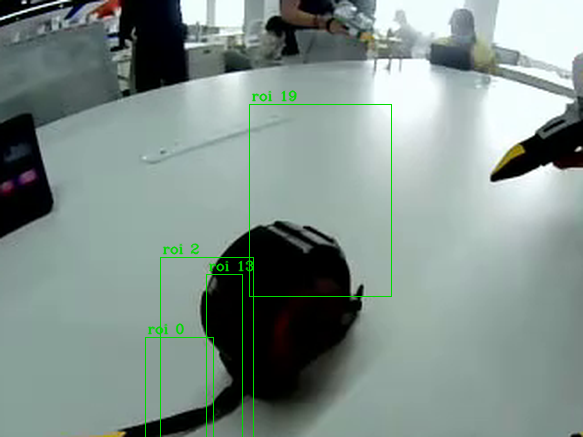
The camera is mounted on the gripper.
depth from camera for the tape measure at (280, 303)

171 millimetres.

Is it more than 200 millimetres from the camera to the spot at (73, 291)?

yes

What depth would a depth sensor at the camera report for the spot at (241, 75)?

Around 1245 millimetres.

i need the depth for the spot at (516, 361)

About 213 millimetres from the camera.

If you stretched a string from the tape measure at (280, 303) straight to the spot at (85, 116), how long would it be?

Straight line: 996 millimetres.

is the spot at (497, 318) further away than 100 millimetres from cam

yes

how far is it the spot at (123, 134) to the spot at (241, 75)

647 millimetres or so.

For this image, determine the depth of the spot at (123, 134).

That's 705 millimetres.

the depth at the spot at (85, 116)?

911 millimetres.

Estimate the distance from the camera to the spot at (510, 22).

Maybe 4276 millimetres.

